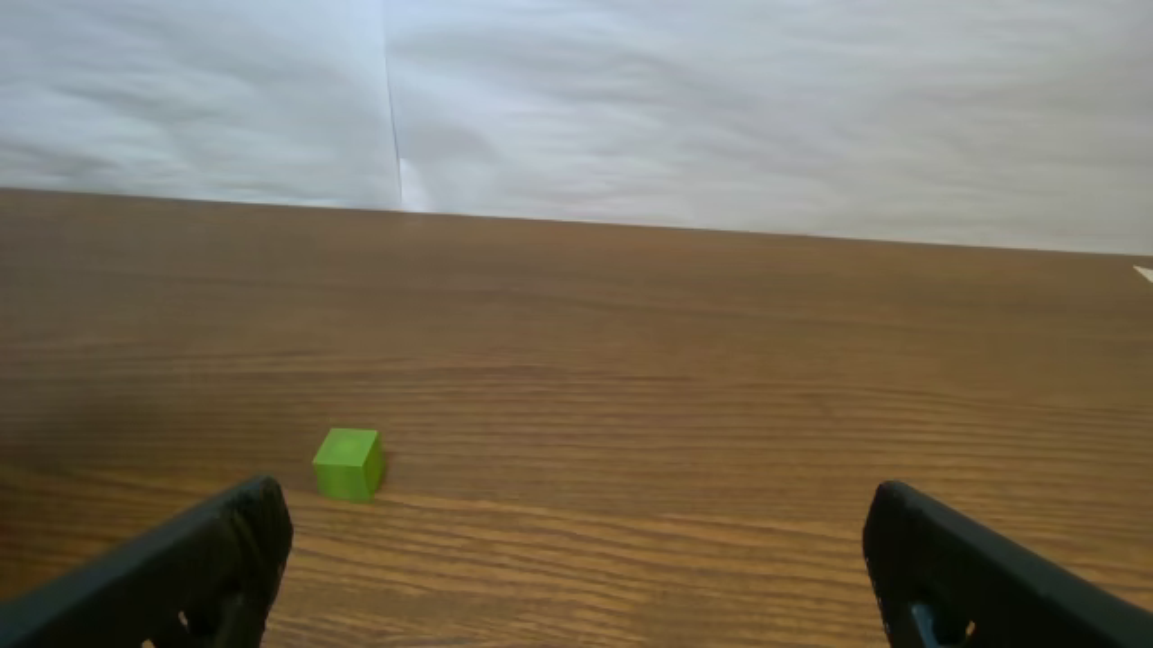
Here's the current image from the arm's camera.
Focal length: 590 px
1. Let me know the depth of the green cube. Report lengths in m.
About 0.302 metres.
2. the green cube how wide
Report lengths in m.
Around 0.036 metres, I'd say.
